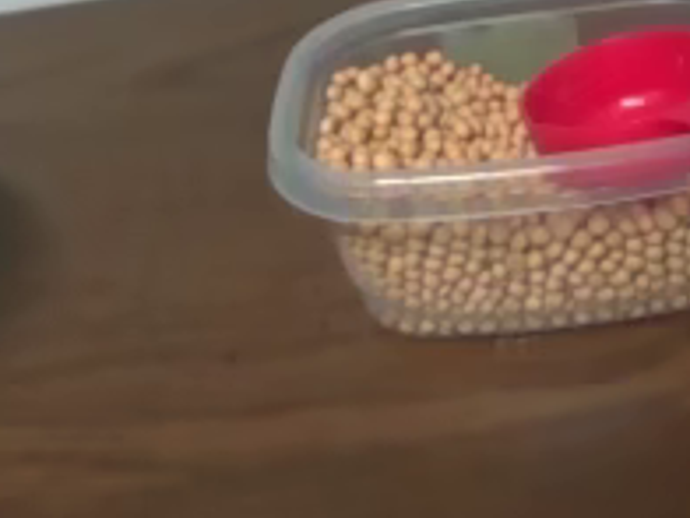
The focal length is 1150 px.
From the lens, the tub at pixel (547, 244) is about 0.319 m away.
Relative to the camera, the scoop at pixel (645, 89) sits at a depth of 0.336 m.
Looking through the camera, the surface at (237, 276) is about 0.409 m away.
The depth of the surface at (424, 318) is 0.351 m.
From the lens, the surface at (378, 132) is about 0.356 m away.
